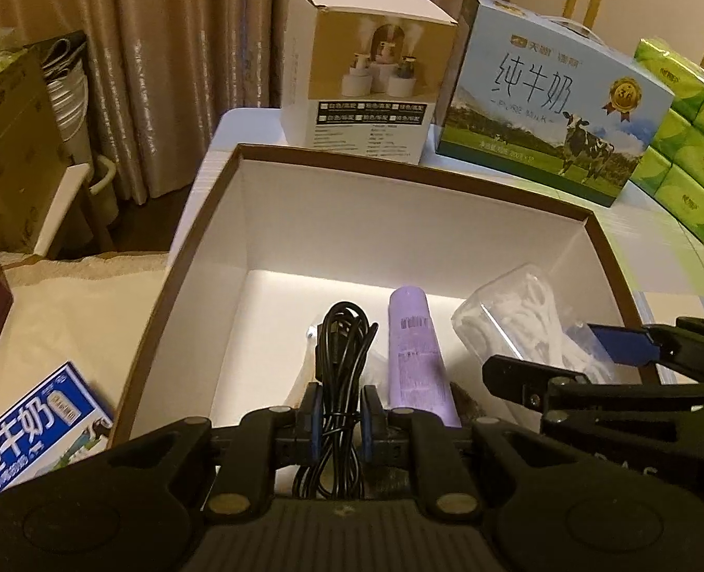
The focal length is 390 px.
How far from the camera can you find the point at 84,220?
985 mm

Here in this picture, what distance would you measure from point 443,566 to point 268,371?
0.222m

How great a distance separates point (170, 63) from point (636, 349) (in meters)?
1.433

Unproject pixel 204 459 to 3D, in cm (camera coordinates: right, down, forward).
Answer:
(-3.4, 4.0, 7.9)

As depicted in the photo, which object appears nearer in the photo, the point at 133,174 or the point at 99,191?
the point at 99,191

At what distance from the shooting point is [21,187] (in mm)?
621

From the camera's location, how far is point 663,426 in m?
0.078

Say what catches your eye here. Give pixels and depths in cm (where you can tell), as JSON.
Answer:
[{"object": "purple tube", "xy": [414, 353], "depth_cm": 24.9}, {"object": "floss case", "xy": [516, 306], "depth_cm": 17.7}, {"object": "humidifier carton", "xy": [365, 66], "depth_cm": 30.0}, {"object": "coiled black cable", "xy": [341, 379]}, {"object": "small blue milk pack", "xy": [31, 436], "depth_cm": 32.3}, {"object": "open brown-rimmed white box", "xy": [406, 176], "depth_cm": 23.0}]

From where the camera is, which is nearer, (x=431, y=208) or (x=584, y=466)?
(x=584, y=466)

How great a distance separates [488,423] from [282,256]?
0.740 feet

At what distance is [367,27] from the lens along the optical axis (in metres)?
0.269

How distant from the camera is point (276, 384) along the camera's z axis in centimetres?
25.0

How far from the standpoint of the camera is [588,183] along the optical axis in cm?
43.8

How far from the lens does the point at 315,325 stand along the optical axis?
27.8 cm

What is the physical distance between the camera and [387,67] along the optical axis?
0.305 meters

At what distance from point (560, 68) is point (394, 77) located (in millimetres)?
200

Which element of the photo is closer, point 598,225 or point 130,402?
point 130,402

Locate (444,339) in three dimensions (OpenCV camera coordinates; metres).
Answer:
(0.071, 0.041, 0.290)
